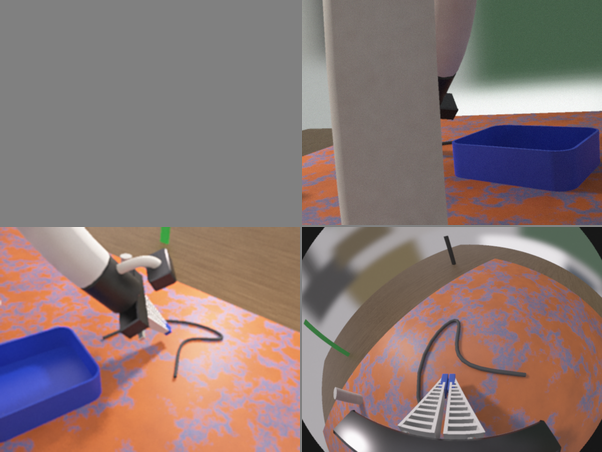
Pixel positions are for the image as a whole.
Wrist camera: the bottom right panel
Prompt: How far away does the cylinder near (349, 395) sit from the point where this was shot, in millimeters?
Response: The depth is 116 millimeters.

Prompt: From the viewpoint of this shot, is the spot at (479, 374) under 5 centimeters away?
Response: no

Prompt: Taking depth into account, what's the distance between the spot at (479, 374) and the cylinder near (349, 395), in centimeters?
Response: 24.9 centimeters

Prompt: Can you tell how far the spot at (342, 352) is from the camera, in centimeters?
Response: The camera is 133.7 centimeters from the spot at (342, 352).

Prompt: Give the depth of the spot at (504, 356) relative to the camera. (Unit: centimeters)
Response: Looks like 13.3 centimeters.

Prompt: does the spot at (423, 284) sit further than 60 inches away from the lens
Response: yes

